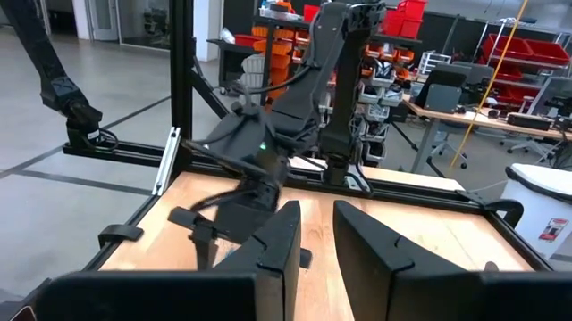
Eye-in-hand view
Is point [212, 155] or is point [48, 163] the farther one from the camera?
point [48, 163]
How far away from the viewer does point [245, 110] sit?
0.32 meters
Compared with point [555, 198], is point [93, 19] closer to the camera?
no
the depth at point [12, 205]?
1.67 meters
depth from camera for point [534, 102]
3.45 meters
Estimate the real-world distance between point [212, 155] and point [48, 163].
2.51 meters
